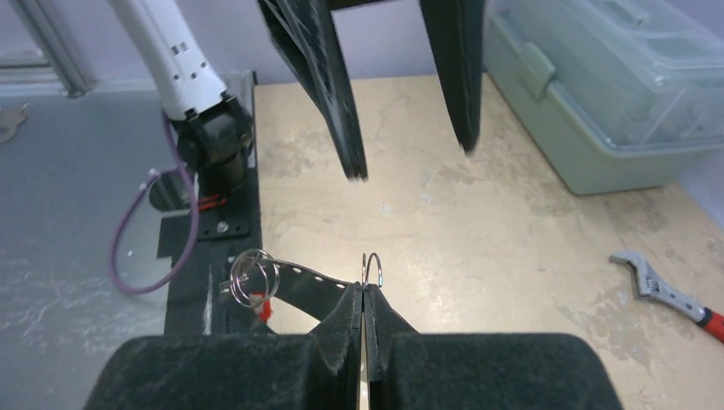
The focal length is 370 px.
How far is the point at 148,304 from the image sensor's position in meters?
0.431

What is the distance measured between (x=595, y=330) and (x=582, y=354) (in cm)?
52.2

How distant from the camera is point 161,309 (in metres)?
0.429

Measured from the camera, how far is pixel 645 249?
544 mm

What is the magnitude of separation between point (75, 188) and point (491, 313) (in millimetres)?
600

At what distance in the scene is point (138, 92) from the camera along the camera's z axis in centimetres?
67.1

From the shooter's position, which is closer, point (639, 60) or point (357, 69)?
point (639, 60)

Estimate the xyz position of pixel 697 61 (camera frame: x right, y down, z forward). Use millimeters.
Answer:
(416, -187, 464)

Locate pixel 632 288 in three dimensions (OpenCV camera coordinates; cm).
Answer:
(36.0, 10.7, 50.1)

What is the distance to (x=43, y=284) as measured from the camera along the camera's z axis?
0.436 metres

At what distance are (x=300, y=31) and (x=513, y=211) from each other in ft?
1.714

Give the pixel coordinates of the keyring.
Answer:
[372,267]

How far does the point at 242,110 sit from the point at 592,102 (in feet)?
1.589

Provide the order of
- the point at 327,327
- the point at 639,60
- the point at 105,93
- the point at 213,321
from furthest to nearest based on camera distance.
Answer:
1. the point at 105,93
2. the point at 639,60
3. the point at 213,321
4. the point at 327,327

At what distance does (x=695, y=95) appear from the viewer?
0.455 metres

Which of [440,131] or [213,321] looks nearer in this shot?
[213,321]

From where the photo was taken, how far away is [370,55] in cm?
74.9

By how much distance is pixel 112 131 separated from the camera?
1.978ft
